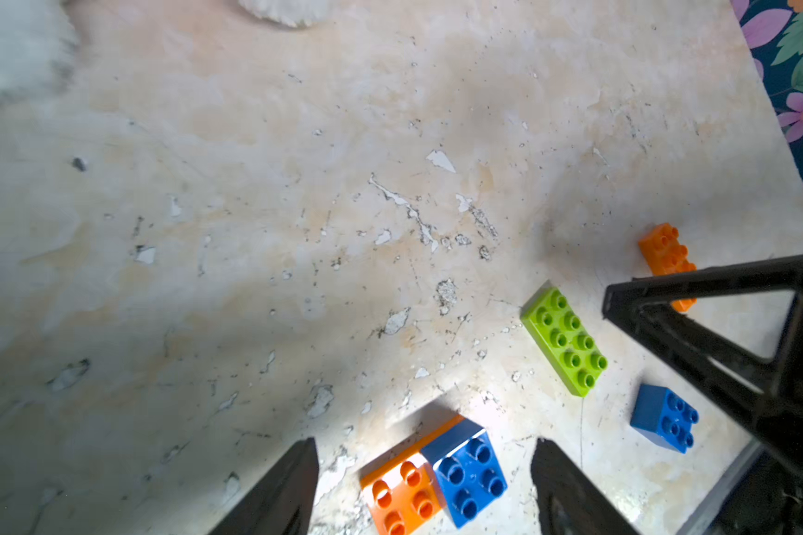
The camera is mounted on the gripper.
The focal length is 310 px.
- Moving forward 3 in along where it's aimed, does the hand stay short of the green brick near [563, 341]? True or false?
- true
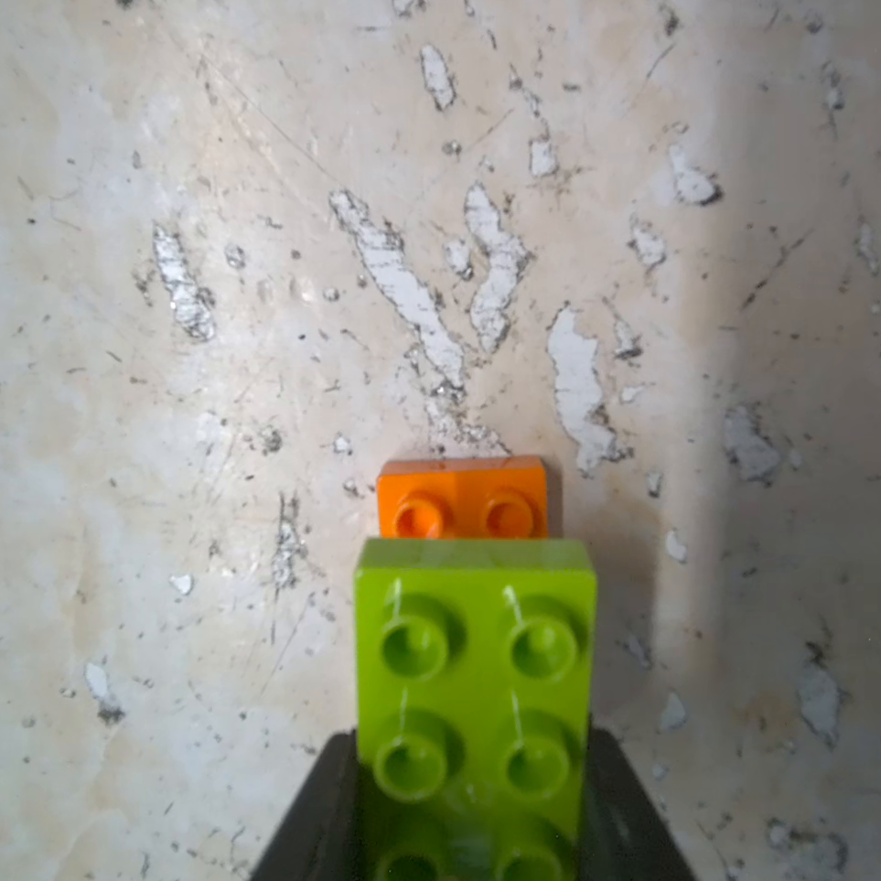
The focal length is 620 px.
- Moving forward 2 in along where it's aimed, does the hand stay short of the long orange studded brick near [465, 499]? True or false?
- false
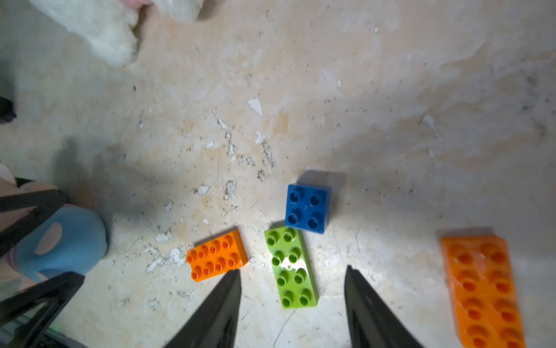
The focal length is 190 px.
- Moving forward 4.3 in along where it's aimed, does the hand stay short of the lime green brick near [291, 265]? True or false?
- false
